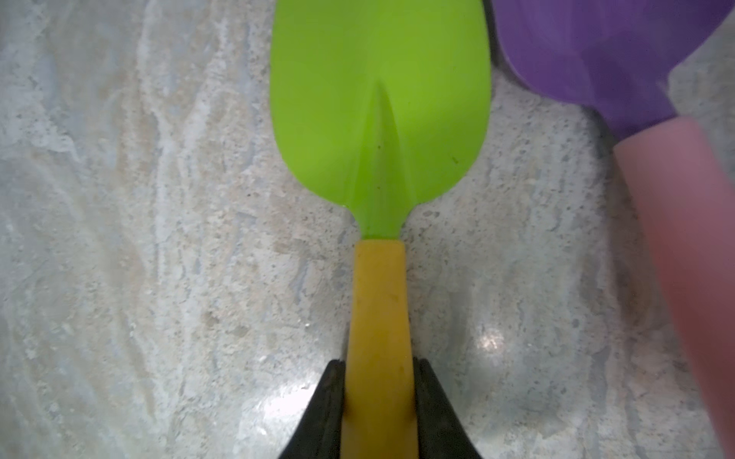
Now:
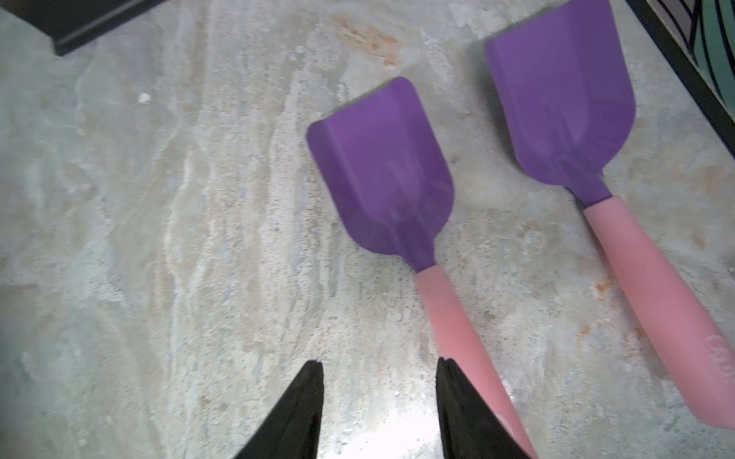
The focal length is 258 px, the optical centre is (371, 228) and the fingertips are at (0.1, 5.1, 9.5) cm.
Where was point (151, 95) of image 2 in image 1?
out of view
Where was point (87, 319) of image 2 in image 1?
[19, 176]
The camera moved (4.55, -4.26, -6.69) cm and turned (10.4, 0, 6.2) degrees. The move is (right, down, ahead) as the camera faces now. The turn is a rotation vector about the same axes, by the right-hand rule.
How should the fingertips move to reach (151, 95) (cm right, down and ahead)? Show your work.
In image 1: out of view, so can't triangulate
Depth: about 19.0 cm
Right of the camera: about -16.3 cm
Down from the camera: about -9.1 cm
Offset = (right, down, depth) - fingertips = (-16.3, -9.1, 19.0) - (0.1, 5.1, 9.5) = (-16.4, -14.2, 9.5) cm
Between the fingers? no
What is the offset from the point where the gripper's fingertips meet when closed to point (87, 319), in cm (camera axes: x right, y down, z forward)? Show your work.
In image 1: (19, 176)
Lens distortion: small
Corrected for the turn = (19, 176) rotated by (-10.4, 0, -6.2) degrees = (20, 261)
Disparity in x = 20 - 87 = -67 px
Pixels from centre = 20 - 371 = -351 px
Depth = (focal length * move right - pixels from centre * move ahead) / disparity = (258 * 4.55 - (-351) * (-6.69)) / (-67) = (1173.9 - 2348.19) / (-67) = -1174.29 / (-67) = 17.5 cm
Right of the camera: about -19.4 cm
Down from the camera: about 5.8 cm
Offset = (right, down, depth) - fingertips = (-19.4, 5.8, 17.5) - (0.1, 5.1, 9.5) = (-19.5, 0.7, 8.0) cm
Between the fingers? no
